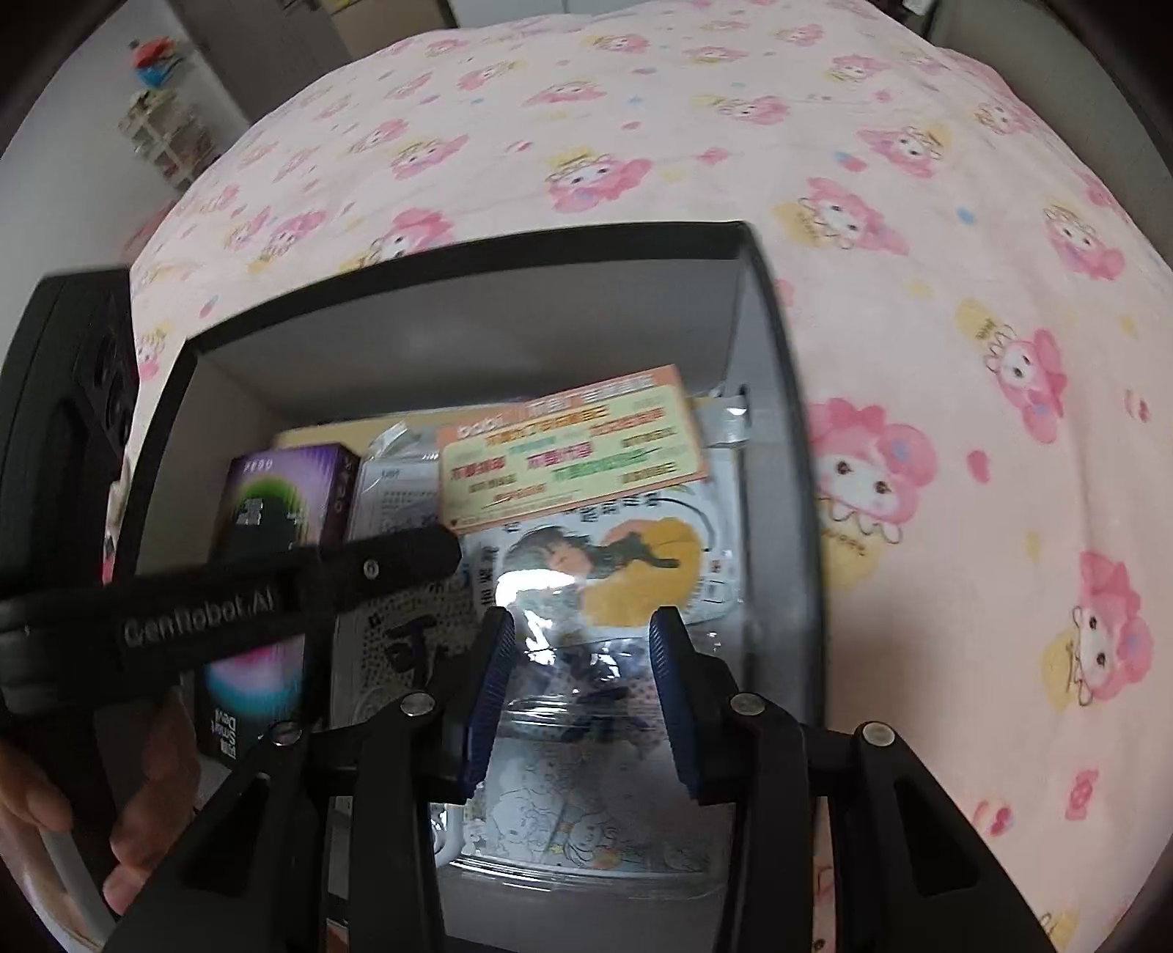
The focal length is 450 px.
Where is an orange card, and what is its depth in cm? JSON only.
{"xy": [572, 455], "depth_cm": 17.1}
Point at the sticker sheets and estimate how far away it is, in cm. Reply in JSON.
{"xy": [587, 807], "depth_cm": 13.5}
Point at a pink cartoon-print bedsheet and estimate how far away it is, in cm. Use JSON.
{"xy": [917, 294], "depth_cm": 20.3}
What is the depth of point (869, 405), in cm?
19.2
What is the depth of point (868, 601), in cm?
16.5
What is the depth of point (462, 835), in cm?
13.7
